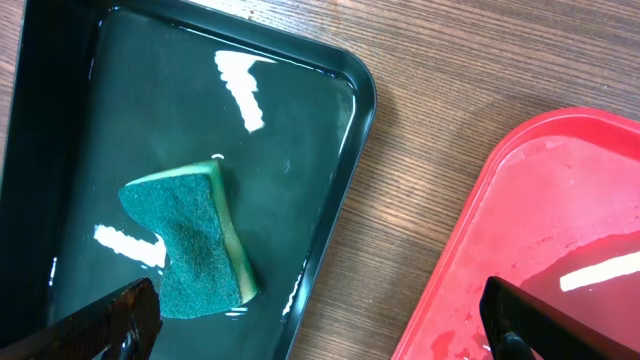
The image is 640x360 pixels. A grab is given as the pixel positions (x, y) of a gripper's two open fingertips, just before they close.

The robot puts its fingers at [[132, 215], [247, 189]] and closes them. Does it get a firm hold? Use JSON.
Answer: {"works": true}

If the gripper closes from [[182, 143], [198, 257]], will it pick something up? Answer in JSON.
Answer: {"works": false, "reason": "finger_hits_object"}

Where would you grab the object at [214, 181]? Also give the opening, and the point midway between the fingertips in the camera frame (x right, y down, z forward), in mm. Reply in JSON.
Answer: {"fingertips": [[161, 246], [249, 233]], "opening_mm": 62, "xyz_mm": [-76, 39, 212]}

